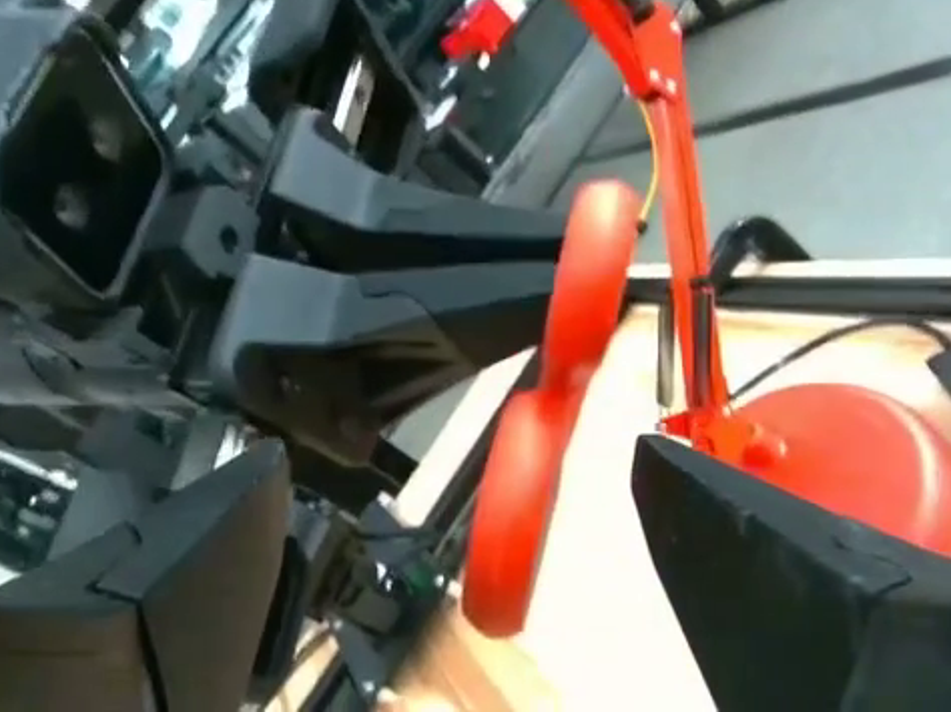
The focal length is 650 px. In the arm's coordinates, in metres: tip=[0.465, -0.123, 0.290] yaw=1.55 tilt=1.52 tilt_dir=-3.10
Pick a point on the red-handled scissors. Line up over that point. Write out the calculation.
Red-handled scissors: pixel (542, 424)
Spot straight below the gripper: (485, 474)
Error right in the picture ≈ 0.013 m
Error up in the picture ≈ 0.002 m
Picture right, in the arm's axes = (cos(yaw), sin(yaw)) = (cos(1.55), sin(1.55)) = (0.021, 1.000)
Picture up, in the arm's axes = (-sin(yaw), cos(yaw)) = (-1.000, 0.021)
Move = error right × picture right + error up × picture up = 0.013 × (0.021, 1.000) + 0.002 × (-1.000, 0.021) = (-0.002, 0.013) m
Goal = tip + move = (0.465, -0.123) + (-0.002, 0.013) = (0.463, -0.110) m
Distance to move = √((-0.002)² + 0.013²) = 0.013 m
Already lined up (within 0.02 m)? 0.013 < 0.02, so yes
